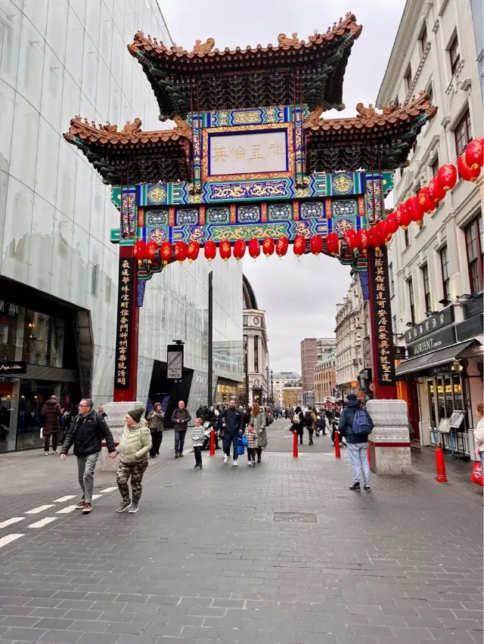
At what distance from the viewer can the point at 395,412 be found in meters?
11.0

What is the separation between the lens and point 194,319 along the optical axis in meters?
37.8

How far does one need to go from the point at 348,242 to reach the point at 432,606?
900cm

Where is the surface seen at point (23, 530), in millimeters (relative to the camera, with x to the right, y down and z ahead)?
(-3196, 3052, 6387)

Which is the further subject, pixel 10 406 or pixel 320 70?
pixel 10 406

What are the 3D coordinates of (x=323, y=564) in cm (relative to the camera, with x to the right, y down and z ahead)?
(94, 280, 504)

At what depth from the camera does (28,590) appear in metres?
4.38

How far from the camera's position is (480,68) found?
1197cm

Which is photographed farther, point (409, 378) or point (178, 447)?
point (409, 378)

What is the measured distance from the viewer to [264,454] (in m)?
15.1

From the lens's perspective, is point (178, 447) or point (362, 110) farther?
point (178, 447)

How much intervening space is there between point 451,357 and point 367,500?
5.13 meters

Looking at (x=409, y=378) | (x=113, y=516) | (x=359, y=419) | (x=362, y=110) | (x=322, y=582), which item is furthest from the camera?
(x=409, y=378)

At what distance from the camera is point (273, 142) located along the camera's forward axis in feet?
40.8

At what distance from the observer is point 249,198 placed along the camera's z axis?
12.2 metres

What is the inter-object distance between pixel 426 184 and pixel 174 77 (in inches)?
402

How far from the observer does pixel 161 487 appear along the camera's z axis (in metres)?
9.39

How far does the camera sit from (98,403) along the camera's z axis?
19.9m

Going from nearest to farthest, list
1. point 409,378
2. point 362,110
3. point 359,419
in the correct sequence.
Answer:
1. point 359,419
2. point 362,110
3. point 409,378

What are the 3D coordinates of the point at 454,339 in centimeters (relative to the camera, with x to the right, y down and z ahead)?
(621, 52, 1272)

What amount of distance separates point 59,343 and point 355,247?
13818 millimetres

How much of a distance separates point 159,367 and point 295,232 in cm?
1963

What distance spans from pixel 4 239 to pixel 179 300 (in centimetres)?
1940
